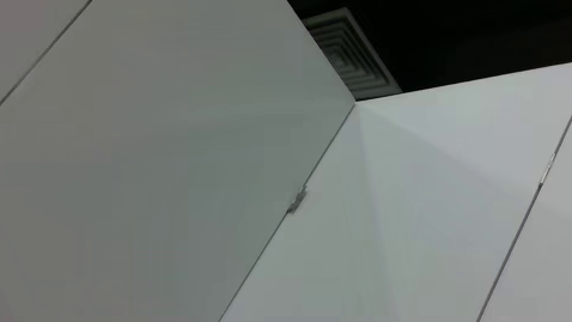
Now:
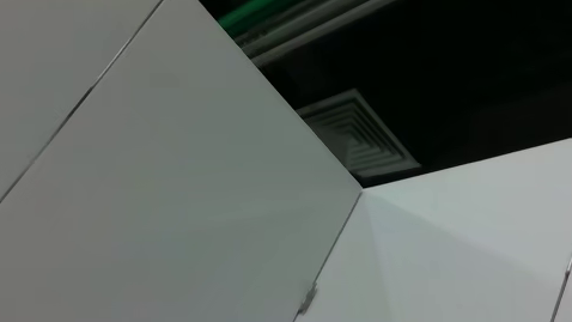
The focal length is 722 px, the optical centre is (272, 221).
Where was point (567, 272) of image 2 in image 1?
[540, 184]
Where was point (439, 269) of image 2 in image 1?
[423, 179]
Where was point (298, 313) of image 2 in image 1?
[287, 211]
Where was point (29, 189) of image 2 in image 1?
[48, 72]
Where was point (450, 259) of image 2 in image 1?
[434, 169]
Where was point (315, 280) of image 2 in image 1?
[305, 183]
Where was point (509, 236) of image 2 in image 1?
[490, 151]
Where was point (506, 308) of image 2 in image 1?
[482, 214]
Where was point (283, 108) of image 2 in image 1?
[287, 16]
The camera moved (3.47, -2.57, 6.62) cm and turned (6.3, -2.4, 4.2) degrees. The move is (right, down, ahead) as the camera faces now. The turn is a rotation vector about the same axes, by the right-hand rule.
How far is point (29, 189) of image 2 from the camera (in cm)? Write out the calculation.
Match in image 1: (48, 72)
Lens distortion: small
Without the rotation = (48, 72) rotated by (-6.3, 2.4, -4.2) degrees = (77, 170)
Disparity in x = 77 - 29 = 48 px
Pixels from centre = 77 - 272 = -195 px
Depth = (focal length * move right - pixels from centre * move ahead) / disparity = (722 * 3.47 - (-195) * 6.62) / 48 = (2505.34 - (-1290.9)) / 48 = 3796.24 / 48 = 79.1 cm
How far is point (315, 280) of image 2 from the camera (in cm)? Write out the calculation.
Match in image 1: (305, 183)
Lens distortion: small
Without the rotation = (305, 183) rotated by (-6.3, 2.4, -4.2) degrees = (335, 259)
Disparity in y = 259 - 280 = -21 px
Pixels from centre = 259 - 221 = 38 px
Depth = (focal length * move down - pixels from centre * move ahead) / disparity = (722 * (-2.57) - 38 * 6.62) / (-21) = (-1855.54 - 251.56) / (-21) = -2107.1 / (-21) = 100.3 cm
